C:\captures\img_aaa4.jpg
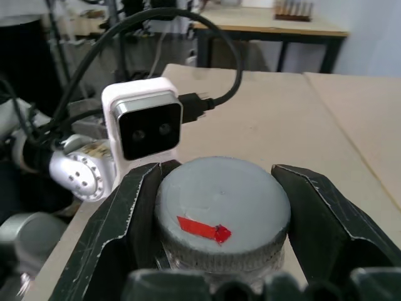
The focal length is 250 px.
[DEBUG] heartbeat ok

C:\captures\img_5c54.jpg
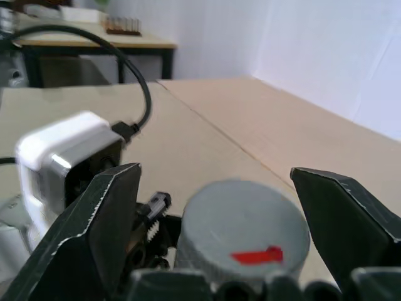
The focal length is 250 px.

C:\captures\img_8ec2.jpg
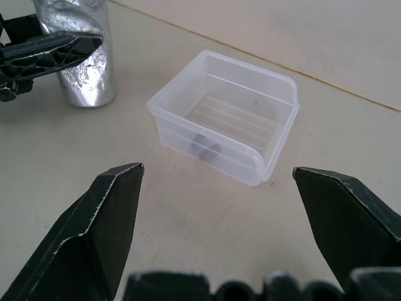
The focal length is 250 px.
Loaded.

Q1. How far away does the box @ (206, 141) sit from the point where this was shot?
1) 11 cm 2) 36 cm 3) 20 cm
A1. 3

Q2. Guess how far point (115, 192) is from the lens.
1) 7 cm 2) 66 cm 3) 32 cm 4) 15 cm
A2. 1

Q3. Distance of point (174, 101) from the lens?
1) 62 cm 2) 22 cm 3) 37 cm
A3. 2

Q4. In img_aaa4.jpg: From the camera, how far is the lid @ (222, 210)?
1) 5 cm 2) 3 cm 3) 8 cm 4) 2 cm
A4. 3

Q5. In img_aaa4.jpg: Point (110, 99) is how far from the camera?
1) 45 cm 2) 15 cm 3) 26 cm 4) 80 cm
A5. 2

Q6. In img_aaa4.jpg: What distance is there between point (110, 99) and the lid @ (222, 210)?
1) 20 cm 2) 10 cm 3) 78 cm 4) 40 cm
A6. 2

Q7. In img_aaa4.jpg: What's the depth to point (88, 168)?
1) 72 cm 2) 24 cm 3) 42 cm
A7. 2

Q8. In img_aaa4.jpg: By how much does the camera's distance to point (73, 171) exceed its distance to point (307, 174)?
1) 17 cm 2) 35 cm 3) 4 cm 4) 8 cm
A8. 1

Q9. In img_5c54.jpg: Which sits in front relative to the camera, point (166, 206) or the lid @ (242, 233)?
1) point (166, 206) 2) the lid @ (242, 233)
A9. 2

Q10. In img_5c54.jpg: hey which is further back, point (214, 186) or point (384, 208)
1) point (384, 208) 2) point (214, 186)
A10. 2

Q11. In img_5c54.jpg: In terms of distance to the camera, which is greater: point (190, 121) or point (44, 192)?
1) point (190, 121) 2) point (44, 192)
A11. 1

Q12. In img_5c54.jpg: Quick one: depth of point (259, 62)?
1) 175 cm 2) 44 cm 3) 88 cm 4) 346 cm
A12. 3

